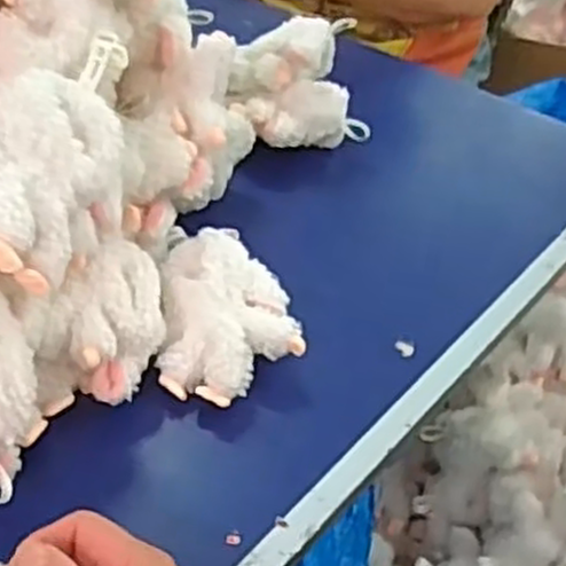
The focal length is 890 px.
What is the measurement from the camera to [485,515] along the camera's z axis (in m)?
0.928

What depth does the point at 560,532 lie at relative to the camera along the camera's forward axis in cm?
82.4

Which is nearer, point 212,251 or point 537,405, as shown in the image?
point 212,251

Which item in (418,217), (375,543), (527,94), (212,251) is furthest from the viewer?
(527,94)

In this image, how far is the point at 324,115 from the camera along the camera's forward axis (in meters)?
0.777

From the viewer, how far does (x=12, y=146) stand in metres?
0.490

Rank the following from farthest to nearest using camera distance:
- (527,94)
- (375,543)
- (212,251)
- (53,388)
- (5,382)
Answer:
1. (527,94)
2. (375,543)
3. (212,251)
4. (53,388)
5. (5,382)

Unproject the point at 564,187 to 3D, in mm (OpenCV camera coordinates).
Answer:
(254, -85, 845)

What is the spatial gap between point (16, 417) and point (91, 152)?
154mm

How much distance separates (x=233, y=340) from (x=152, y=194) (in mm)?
115

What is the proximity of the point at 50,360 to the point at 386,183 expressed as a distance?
38.9 cm

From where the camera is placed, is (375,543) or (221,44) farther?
(375,543)

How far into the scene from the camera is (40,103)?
498mm

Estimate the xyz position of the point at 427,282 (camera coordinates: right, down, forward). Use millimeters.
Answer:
(110, 1, 697)

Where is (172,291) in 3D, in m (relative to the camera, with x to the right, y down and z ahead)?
(-0.073, 0.006, 0.589)

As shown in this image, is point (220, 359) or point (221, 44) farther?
point (221, 44)

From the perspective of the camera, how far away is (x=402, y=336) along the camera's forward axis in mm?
637

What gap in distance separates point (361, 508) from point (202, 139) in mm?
465

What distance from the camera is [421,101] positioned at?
0.983 metres

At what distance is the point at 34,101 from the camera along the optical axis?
0.497 m

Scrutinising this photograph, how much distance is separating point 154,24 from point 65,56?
0.112 m

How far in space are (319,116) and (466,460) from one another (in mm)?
379

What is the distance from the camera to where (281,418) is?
0.568 m
